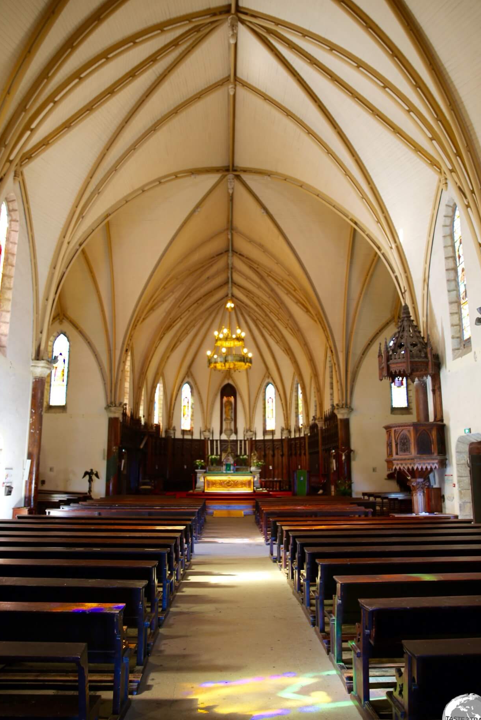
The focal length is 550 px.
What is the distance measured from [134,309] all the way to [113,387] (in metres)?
4.02

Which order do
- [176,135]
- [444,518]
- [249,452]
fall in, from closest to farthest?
[444,518]
[176,135]
[249,452]

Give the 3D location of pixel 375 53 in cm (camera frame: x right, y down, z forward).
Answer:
(351, -797, 1426)

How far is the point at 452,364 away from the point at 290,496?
37.1 feet

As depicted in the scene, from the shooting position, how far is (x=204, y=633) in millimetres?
6608

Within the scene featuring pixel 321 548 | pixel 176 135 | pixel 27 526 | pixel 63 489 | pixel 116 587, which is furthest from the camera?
pixel 63 489

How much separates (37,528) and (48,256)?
439 inches

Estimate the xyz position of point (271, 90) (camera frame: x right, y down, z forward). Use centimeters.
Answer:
(107, -920, 1877)

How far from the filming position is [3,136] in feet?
43.3

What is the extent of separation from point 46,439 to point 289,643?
2378 centimetres

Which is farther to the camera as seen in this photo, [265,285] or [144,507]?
[265,285]

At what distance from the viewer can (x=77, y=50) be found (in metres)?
13.9

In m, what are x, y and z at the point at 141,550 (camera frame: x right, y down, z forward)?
(-1.18, 2.27, 6.58)

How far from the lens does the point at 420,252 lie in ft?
57.7

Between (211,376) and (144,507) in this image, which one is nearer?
(144,507)

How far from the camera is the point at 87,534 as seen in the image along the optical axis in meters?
8.63

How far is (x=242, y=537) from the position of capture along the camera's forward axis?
1624 cm

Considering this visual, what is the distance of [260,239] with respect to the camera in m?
29.1

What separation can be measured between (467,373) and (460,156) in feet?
18.3

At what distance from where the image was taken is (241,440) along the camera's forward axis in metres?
41.7

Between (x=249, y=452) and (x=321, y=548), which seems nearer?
(x=321, y=548)

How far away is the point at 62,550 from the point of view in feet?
22.4

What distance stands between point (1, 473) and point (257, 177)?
16.1 metres
